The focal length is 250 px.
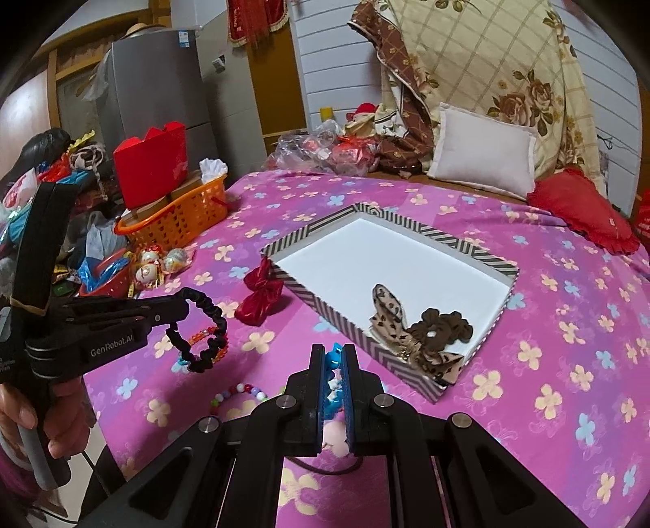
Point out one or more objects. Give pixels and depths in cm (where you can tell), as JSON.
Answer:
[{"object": "leopard bow", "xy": [390, 321], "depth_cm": 26.0}, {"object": "blue bead bracelet", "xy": [332, 360]}, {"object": "brown scrunchie", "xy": [443, 325], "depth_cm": 23.6}]

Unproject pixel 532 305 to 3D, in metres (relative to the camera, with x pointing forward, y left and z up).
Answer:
(0.269, -0.293, -0.024)

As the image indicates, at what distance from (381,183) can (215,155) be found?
1.11m

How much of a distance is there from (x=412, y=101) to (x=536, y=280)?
82.3cm

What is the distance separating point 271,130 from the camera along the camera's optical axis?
1.26 m

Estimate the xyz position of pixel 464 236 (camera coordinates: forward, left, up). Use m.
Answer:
(0.418, -0.262, 0.098)

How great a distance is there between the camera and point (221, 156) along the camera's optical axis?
5.150 feet

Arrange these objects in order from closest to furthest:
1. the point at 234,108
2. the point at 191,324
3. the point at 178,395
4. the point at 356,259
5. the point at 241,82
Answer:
the point at 178,395 → the point at 191,324 → the point at 356,259 → the point at 241,82 → the point at 234,108

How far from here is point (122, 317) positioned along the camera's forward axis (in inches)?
4.72

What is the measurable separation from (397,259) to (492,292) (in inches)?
6.14

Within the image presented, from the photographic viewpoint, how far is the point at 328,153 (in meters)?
0.90

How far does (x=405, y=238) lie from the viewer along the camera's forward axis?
0.42 m

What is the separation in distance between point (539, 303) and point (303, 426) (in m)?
0.38

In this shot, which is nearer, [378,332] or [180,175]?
[378,332]

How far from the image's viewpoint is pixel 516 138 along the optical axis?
24.17 inches

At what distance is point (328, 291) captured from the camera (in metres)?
0.35

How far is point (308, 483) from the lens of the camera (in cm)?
16.6

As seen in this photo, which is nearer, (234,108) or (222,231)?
(222,231)
